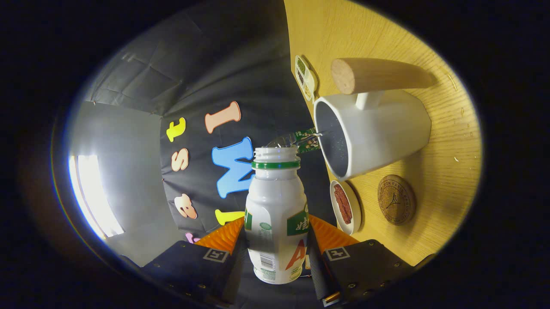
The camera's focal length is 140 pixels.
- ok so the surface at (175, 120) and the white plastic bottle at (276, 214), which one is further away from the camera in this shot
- the surface at (175, 120)
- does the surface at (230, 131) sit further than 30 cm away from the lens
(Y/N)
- Y
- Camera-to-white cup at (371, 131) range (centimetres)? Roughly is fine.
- I'd say 7 cm.
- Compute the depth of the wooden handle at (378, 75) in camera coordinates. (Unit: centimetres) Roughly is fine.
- Maybe 4 cm.
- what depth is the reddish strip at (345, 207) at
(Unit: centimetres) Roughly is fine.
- It's roughly 32 cm from the lens.
